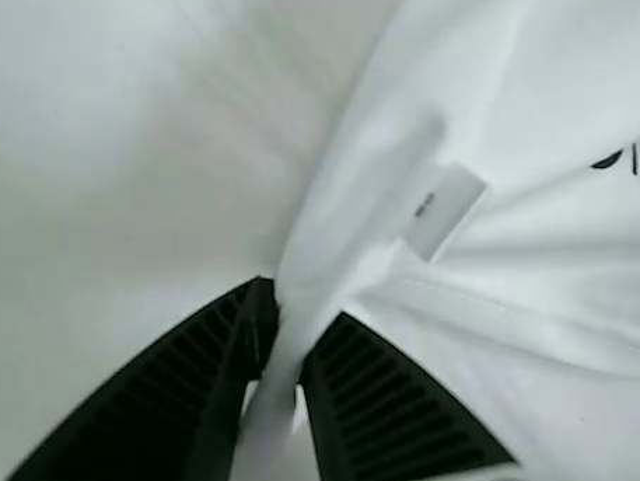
the white shirt at <566, 41> depth (from camera): 153 mm
range to the small label at <444, 211>: 154 mm
the point at <612, 103> distance to camera: 156 mm
camera range to the point at <409, 281>: 171 mm
the point at <286, 282> z-depth: 147 mm
deeper of the point at <80, 356> and the point at <357, 90>: The point at <80, 356>
